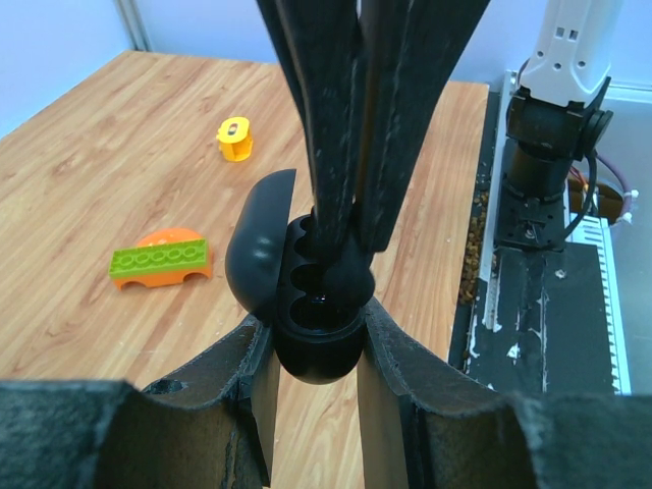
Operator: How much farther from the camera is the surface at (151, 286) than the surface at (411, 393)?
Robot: About 38.7 cm.
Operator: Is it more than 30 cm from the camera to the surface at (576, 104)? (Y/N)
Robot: Y.
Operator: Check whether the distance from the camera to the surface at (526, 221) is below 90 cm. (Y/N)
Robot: Y.
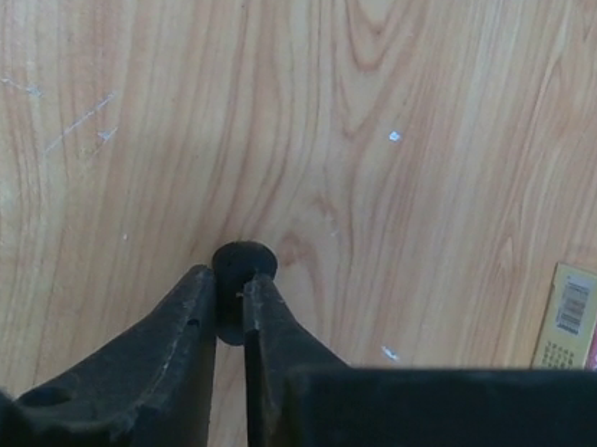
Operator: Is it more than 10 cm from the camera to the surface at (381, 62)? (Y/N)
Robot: Y.
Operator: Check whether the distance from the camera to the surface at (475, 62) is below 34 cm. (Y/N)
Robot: Y.
